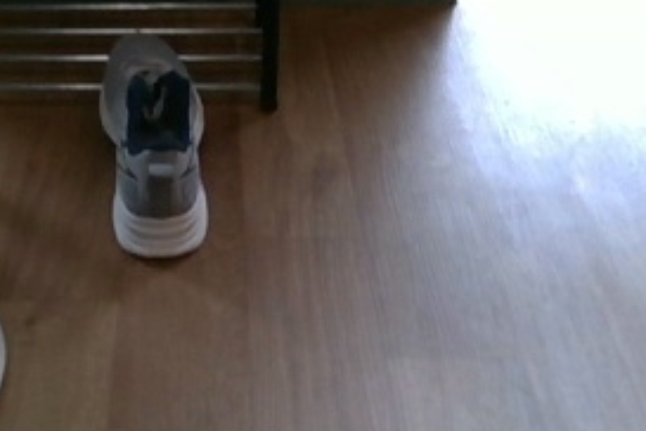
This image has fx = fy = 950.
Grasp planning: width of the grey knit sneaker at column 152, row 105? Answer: That'd be about 7.4cm.
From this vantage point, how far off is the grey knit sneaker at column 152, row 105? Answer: 85.8cm from the camera.
